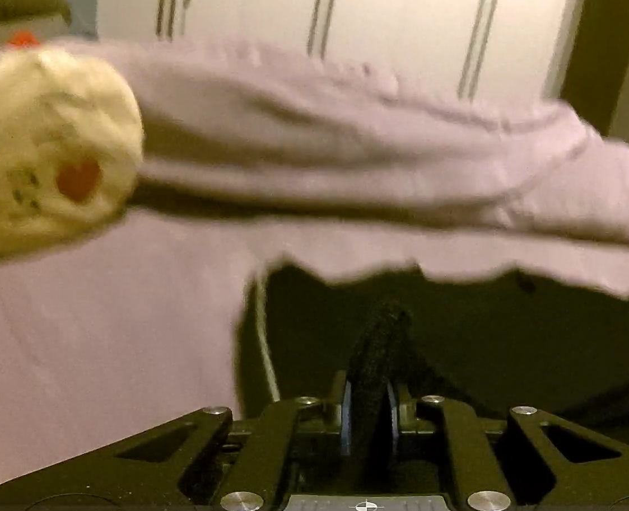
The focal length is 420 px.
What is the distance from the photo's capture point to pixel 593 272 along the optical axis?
0.547 m

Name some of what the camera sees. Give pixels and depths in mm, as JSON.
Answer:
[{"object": "black sweater", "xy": [532, 336], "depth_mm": 392}]

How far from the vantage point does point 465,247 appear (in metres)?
0.571

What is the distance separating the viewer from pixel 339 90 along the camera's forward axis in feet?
1.978

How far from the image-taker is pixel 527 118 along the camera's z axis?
89.3 cm

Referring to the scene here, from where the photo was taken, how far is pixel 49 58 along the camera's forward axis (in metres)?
0.381

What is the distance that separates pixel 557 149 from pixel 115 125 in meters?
0.767

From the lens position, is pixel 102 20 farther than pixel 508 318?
Yes

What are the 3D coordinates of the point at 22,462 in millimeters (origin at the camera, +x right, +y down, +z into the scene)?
(-211, 137, 215)

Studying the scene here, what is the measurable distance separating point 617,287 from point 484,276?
0.245 metres

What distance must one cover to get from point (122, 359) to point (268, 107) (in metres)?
0.361

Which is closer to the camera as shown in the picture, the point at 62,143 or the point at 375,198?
the point at 62,143

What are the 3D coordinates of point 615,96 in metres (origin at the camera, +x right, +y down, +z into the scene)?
(2.313, -1.317, 2.523)

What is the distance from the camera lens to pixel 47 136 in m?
0.394

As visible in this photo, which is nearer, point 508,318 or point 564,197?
point 508,318

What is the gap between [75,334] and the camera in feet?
1.122

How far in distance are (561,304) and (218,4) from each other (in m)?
2.023

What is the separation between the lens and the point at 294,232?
0.554 meters
